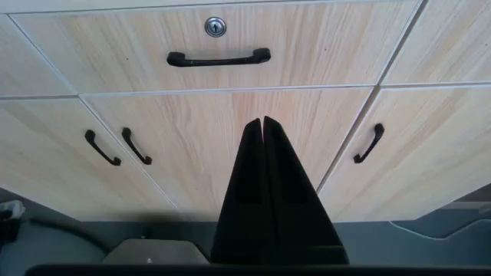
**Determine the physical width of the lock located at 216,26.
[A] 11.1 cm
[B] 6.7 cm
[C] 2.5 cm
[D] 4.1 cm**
C

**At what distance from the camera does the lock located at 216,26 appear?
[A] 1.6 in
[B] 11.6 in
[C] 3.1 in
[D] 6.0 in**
B

